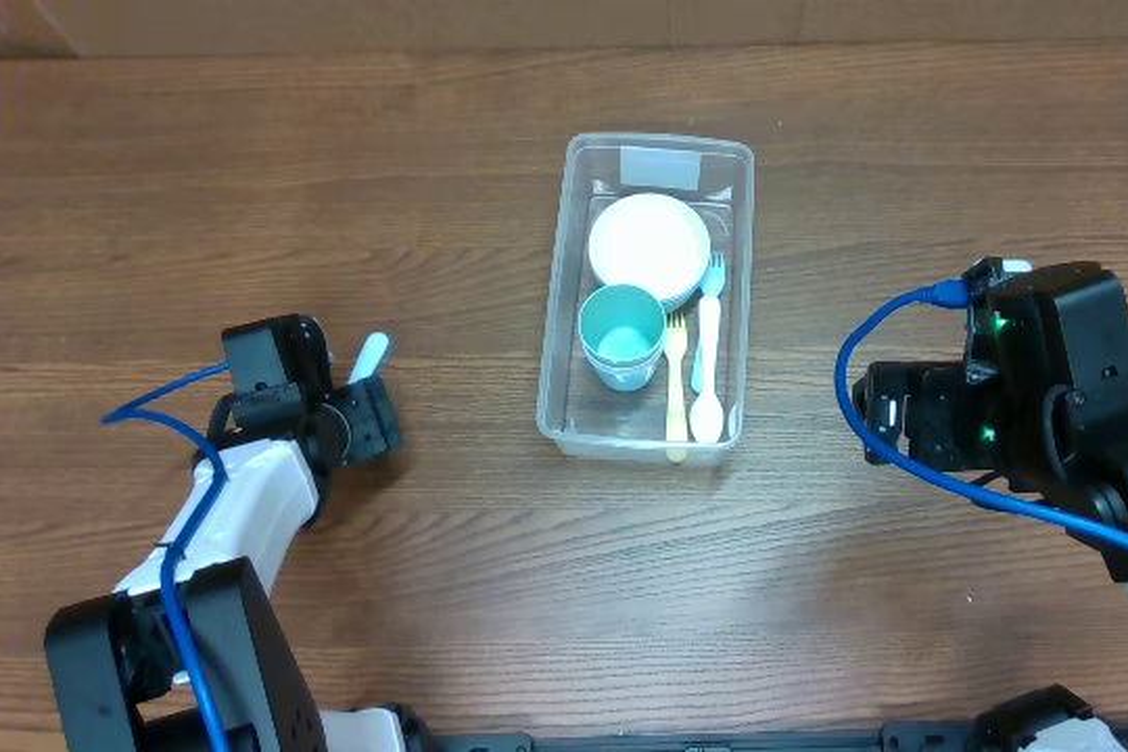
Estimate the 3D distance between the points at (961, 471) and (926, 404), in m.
0.051
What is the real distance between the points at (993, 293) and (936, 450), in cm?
13.1
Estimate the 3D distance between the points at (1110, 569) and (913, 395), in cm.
16.4
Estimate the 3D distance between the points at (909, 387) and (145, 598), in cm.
43.4
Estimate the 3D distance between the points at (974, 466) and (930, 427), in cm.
4.1
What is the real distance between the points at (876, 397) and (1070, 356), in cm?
15.2
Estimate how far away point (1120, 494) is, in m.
0.428
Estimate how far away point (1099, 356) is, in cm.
46.5
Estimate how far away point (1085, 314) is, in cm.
46.0
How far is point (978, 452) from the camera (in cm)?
56.4
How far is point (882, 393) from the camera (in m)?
0.598
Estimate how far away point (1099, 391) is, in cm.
46.8
